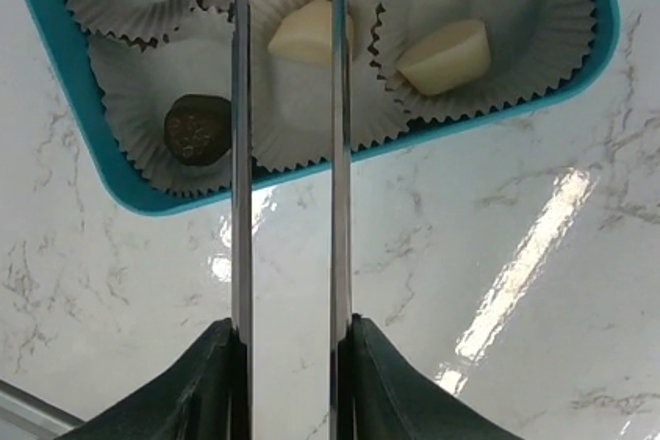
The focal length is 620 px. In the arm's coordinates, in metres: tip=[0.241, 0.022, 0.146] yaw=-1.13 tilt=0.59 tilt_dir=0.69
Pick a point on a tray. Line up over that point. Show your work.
Tray: at (61, 35)
Spot straight below the gripper: (344, 208)
Error right in the image: about -0.103 m
Error up in the image: about 0.074 m
Image right, in the arm's axes = (cos(yaw), sin(yaw)) = (cos(-1.13), sin(-1.13)) = (0.427, -0.904)
Image up, in the arm's axes = (-sin(yaw), cos(yaw)) = (0.904, 0.427)
Move = error right * image right + error up * image up = -0.103 * (0.427, -0.904) + 0.074 * (0.904, 0.427) = (0.023, 0.125) m
Goal = tip + move = (0.241, 0.022) + (0.023, 0.125) = (0.264, 0.147) m
Distance to move = sqrt(0.023^2 + 0.125^2) = 0.127 m
Already lined up (within 0.02 m)? 0.127 >= 0.02, so no
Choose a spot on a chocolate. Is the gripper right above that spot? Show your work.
Chocolate: at (197, 122)
Spot straight below the gripper: (344, 208)
Error right in the image: about -0.060 m
Error up in the image: about 0.039 m
Image right, in the arm's axes = (cos(yaw), sin(yaw)) = (cos(-1.13), sin(-1.13)) = (0.427, -0.904)
Image up, in the arm's axes = (-sin(yaw), cos(yaw)) = (0.904, 0.427)
Move = error right * image right + error up * image up = -0.060 * (0.427, -0.904) + 0.039 * (0.904, 0.427) = (0.010, 0.071) m
Goal = tip + move = (0.241, 0.022) + (0.010, 0.071) = (0.251, 0.093) m
Distance to move = sqrt(0.010^2 + 0.071^2) = 0.072 m
Lined up (within 0.02 m)? 0.072 >= 0.02, so no
